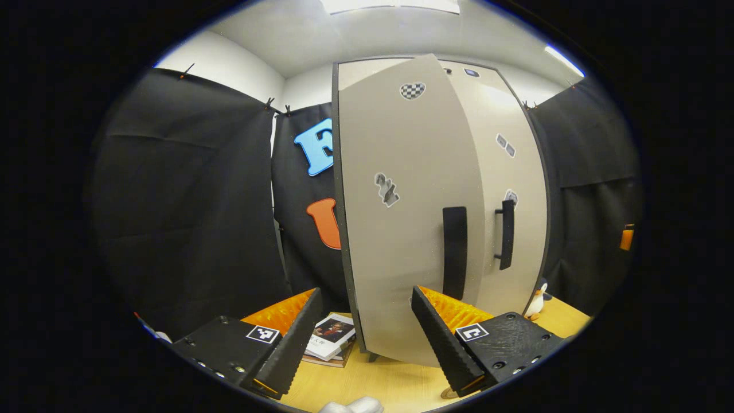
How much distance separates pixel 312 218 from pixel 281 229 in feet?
0.69

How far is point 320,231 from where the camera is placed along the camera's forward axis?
94.9 cm

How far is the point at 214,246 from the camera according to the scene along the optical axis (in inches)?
21.88

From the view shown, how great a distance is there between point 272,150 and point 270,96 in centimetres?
100.9

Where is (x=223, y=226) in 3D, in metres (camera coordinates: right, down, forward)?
(-0.617, 0.083, 0.617)

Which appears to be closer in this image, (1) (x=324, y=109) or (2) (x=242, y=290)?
(2) (x=242, y=290)

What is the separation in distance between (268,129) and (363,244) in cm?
99.1

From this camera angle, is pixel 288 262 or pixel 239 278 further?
pixel 288 262

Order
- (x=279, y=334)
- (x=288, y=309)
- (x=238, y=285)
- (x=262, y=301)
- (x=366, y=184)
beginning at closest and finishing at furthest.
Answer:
1. (x=279, y=334)
2. (x=288, y=309)
3. (x=366, y=184)
4. (x=238, y=285)
5. (x=262, y=301)

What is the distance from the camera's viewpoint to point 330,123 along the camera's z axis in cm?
91.3

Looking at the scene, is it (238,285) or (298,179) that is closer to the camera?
(238,285)

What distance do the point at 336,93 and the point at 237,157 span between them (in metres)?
0.64

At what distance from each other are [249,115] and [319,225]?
79.6 cm

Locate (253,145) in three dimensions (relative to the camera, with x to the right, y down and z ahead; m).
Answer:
(-0.589, -0.378, 0.776)

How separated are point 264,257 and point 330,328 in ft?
1.75

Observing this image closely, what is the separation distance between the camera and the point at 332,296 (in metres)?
0.95

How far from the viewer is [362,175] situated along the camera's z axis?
12.25 inches

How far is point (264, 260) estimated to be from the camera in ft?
2.68

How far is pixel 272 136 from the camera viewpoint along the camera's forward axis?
3.081ft

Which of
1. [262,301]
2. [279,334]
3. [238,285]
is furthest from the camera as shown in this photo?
[262,301]

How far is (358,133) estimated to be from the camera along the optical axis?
31.2 cm

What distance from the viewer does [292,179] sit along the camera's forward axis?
95.1cm

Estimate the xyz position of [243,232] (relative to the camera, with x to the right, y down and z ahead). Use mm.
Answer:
(-578, 120, 719)
